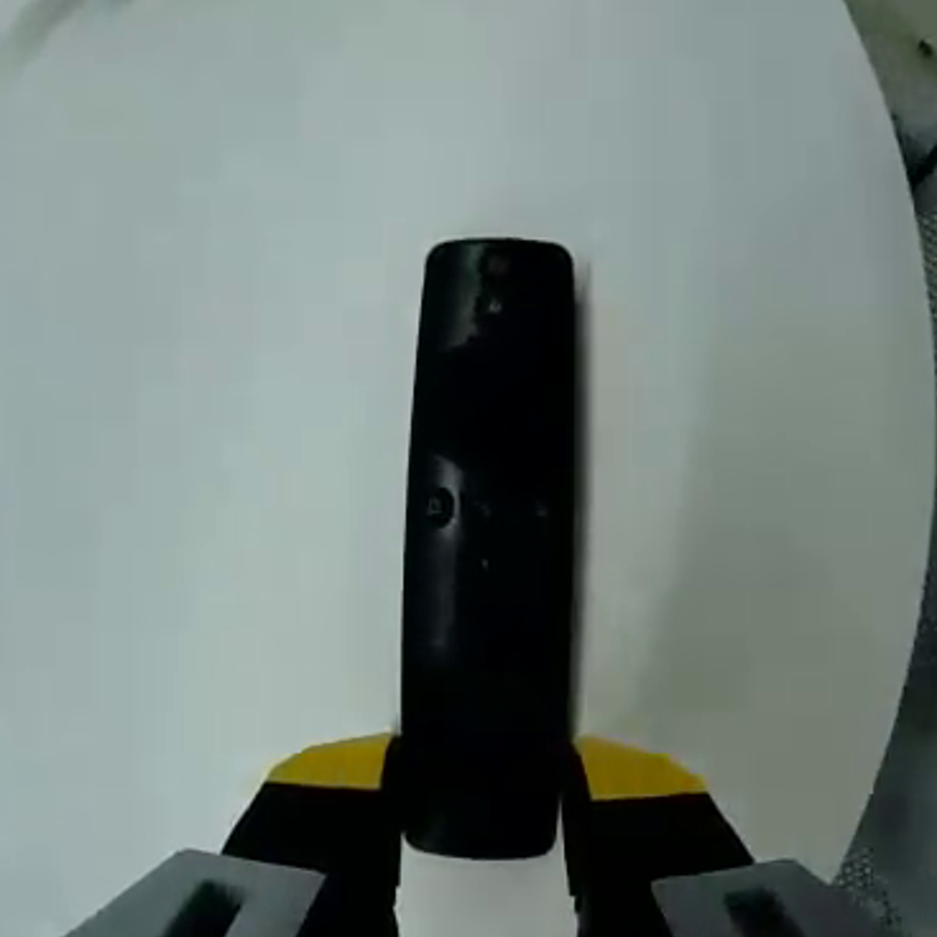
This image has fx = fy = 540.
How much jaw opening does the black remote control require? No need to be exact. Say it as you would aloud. thirty-six millimetres
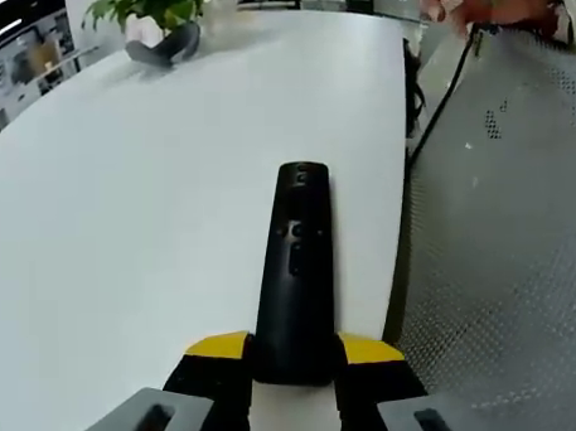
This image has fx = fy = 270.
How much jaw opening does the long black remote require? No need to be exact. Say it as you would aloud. thirty-four millimetres
